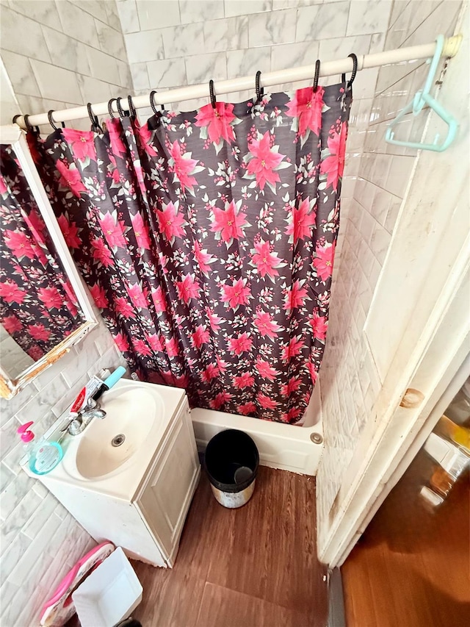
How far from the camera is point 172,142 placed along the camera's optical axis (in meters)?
0.85

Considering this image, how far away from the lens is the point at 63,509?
1096 mm

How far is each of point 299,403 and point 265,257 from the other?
2.91 feet

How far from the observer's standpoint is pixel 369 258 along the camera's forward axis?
3.46ft

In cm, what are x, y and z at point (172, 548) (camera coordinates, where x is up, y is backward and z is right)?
(-108, -123, -28)

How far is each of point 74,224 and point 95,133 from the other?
1.12 feet

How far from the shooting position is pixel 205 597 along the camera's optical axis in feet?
3.81

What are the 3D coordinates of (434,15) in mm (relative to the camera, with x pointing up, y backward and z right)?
(753, -678, 505)

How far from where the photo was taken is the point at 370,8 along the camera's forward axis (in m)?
1.12

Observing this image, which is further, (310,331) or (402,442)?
(310,331)

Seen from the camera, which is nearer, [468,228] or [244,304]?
[468,228]

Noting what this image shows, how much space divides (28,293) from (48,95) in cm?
72

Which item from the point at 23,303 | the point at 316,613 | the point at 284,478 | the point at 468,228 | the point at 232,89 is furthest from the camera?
the point at 284,478

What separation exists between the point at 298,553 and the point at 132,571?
75 cm

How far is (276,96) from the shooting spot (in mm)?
736

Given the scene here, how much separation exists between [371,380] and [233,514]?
3.57 ft

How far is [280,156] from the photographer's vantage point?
80 centimetres

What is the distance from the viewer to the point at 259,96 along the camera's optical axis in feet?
2.39

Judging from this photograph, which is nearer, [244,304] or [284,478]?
[244,304]

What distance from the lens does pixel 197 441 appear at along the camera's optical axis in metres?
1.62

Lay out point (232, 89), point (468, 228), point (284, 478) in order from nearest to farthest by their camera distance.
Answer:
point (468, 228), point (232, 89), point (284, 478)

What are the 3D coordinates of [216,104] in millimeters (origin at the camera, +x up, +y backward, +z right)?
(598, -765, -53)

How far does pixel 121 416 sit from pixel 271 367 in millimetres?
720
